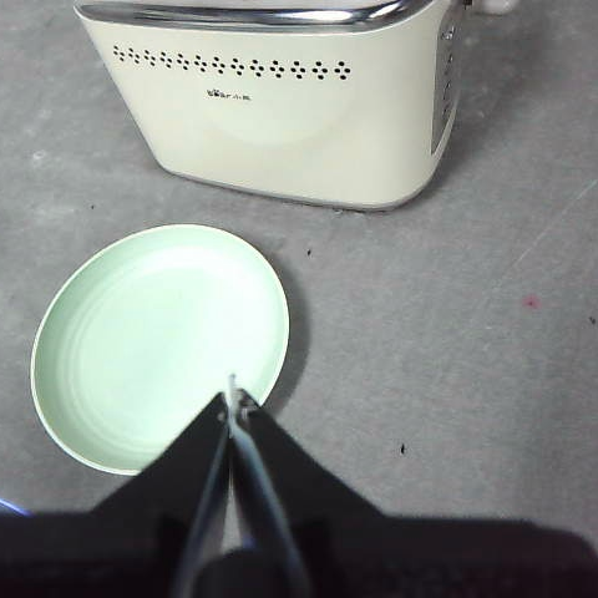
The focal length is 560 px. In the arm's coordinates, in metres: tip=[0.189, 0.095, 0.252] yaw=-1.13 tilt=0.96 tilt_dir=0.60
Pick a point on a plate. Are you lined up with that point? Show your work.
Plate: pixel (177, 308)
Spot straight below the gripper: (319, 561)
Offset right in the image ≈ -0.096 m
Offset up in the image ≈ 0.180 m
Image right, in the arm's axes = (cos(yaw), sin(yaw)) = (cos(-1.13), sin(-1.13)) = (0.427, -0.904)
Image up, in the arm's axes = (-sin(yaw), cos(yaw)) = (0.904, 0.427)
Move = offset right × image right + offset up × image up = -0.096 × (0.427, -0.904) + 0.180 × (0.904, 0.427) = (0.122, 0.164) m
New position = tip + move = (0.189, 0.095) + (0.122, 0.164) = (0.311, 0.259) m
Length of the move = √(0.122² + 0.164²) = 0.204 m
Lined up (within 0.02 m)? 0.204 ≥ 0.02, so no
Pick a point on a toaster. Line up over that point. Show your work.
Toaster: pixel (324, 106)
Spot straight below the gripper: (319, 561)
Offset right in the image ≈ 0.032 m
Offset up in the image ≈ 0.238 m
Image right, in the arm's axes = (cos(yaw), sin(yaw)) = (cos(-1.13), sin(-1.13)) = (0.427, -0.904)
Image up, in the arm's axes = (-sin(yaw), cos(yaw)) = (0.904, 0.427)
Move = offset right × image right + offset up × image up = 0.032 × (0.427, -0.904) + 0.238 × (0.904, 0.427) = (0.229, 0.073) m
New position = tip + move = (0.189, 0.095) + (0.229, 0.073) = (0.418, 0.168) m
Length of the move = √(0.229² + 0.073²) = 0.240 m
Lined up before the move (within 0.02 m)? 0.240 ≥ 0.02, so no
